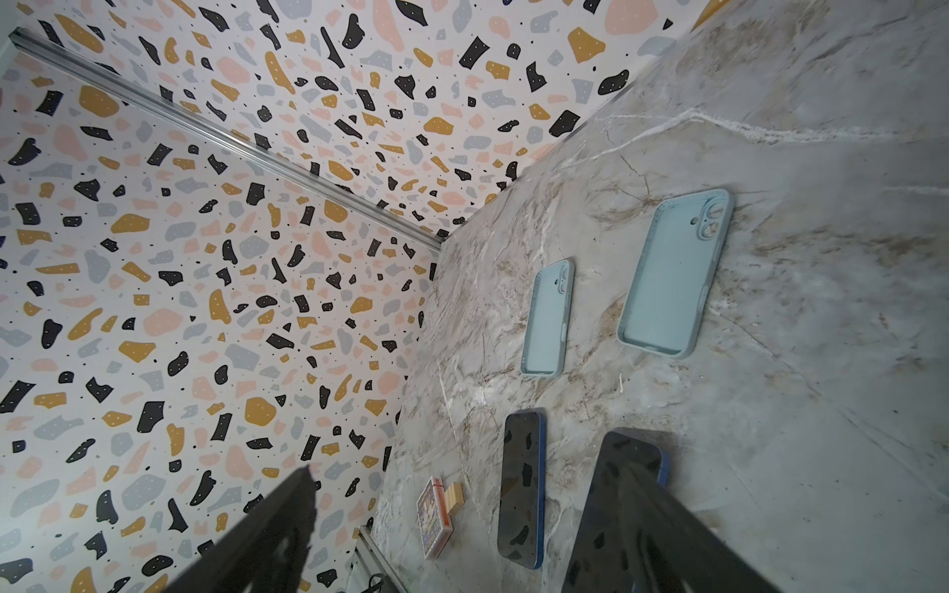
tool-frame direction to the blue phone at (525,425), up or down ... down
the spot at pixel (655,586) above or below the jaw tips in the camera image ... below
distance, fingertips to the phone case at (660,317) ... 0.29 meters
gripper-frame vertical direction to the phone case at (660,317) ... down
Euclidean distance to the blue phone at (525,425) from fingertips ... 0.34 meters
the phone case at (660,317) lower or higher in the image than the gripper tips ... higher
